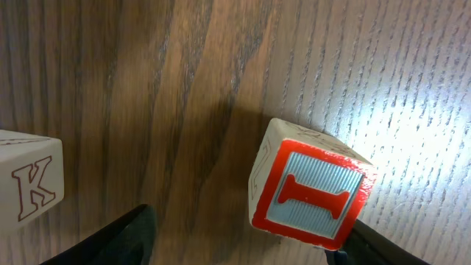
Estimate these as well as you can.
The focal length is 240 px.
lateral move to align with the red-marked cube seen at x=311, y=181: Right: 23 millimeters.
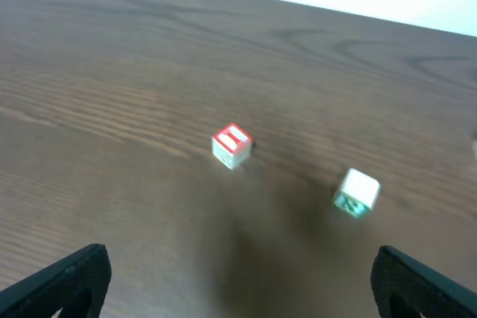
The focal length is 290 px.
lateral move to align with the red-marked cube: Left: 7 millimeters.
